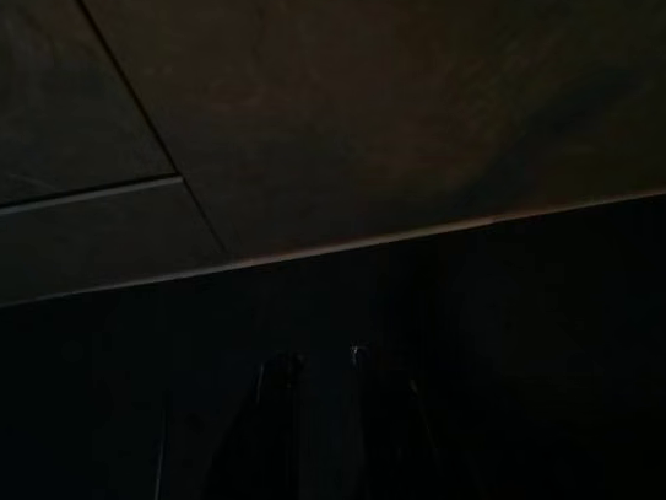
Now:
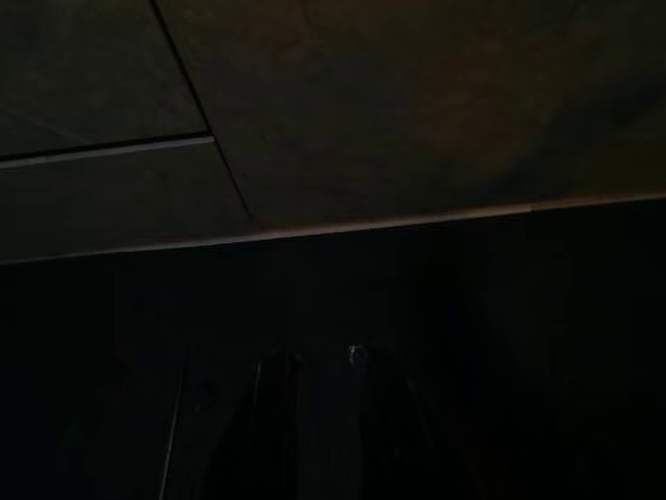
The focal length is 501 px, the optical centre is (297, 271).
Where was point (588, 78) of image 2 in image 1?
[525, 103]
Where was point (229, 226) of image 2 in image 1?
[204, 258]
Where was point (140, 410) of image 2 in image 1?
[126, 447]
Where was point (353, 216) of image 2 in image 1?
[324, 240]
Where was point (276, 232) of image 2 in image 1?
[250, 260]
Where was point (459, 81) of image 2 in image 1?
[408, 113]
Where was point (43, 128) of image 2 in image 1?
[16, 180]
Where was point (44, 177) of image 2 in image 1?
[18, 225]
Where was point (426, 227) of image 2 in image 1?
[395, 245]
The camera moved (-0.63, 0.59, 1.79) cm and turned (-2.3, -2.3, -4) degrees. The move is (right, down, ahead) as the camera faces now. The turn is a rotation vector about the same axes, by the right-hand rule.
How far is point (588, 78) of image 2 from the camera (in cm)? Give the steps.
Same point in image 1: (525, 103)
Lens distortion: small
With the camera's turn undone = (525, 103) rotated by (2.3, 2.3, 4) degrees = (566, 94)
Parallax in x = 566 - 588 = -22 px
Pixels from centre = 566 - 297 = 269 px
Depth = (focal length * move right - pixels from centre * move ahead) / parallax = (501 * (-0.63) - 269 * 1.79) / (-22) = (-315.63 - 481.51) / (-22) = -797.14 / (-22) = 36.2 cm
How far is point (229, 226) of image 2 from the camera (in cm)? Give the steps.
Same point in image 1: (204, 258)
Lens distortion: small
With the camera's turn undone = (204, 258) rotated by (2.3, 2.3, 4) degrees = (226, 232)
Parallax in y = 232 - 226 = 6 px, too small to triangulate
Depth by eye ~ 63.6 cm
